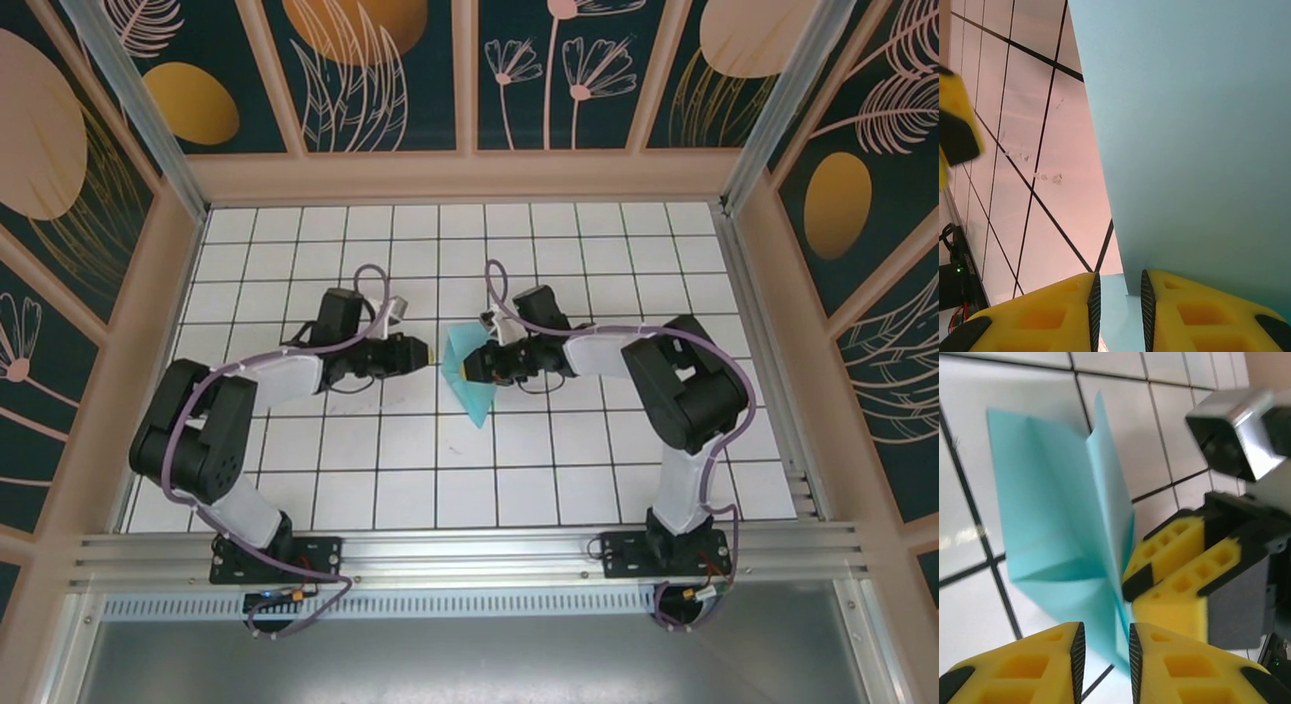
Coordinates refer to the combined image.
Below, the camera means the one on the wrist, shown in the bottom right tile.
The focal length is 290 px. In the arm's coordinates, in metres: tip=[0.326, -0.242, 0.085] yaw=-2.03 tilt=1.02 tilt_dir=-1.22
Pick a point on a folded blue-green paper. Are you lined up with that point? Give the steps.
Folded blue-green paper: pixel (1053, 498)
Where the gripper would land if it went straight down: (995, 619)
Error right in the picture ≈ 0.031 m
Error up in the picture ≈ 0.069 m
Picture right, in the arm's axes = (cos(yaw), sin(yaw)) = (cos(-2.03), sin(-2.03)) = (-0.443, -0.896)
Picture up, in the arm's axes = (-sin(yaw), cos(yaw)) = (0.896, -0.443)
Move = error right × picture right + error up × picture up = 0.031 × (-0.443, -0.896) + 0.069 × (0.896, -0.443) = (0.048, -0.058) m
New position = tip + move = (0.326, -0.242) + (0.048, -0.058) = (0.374, -0.300) m
Length of the move = √(0.048² + (-0.058)²) = 0.075 m
Lined up (within 0.02 m)? 0.075 ≥ 0.02, so no
